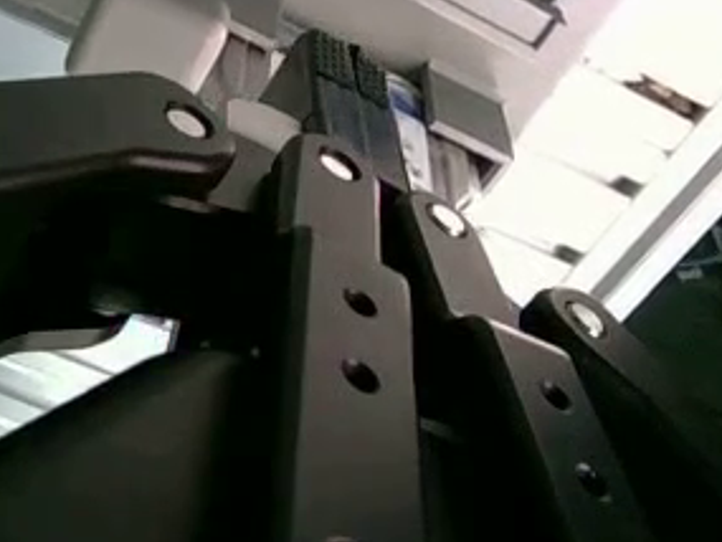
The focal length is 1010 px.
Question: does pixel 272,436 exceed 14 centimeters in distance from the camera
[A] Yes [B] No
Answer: B

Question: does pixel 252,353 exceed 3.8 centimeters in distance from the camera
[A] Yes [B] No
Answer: A

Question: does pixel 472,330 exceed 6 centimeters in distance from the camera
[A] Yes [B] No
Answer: A

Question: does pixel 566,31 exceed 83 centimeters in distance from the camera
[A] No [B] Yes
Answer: A

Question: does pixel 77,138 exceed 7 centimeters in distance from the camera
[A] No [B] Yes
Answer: B

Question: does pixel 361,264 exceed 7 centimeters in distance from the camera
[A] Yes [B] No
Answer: A

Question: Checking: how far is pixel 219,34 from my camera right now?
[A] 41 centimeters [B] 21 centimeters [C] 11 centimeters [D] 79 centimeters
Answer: B

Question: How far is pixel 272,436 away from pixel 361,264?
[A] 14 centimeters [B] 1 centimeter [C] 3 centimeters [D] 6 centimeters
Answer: C

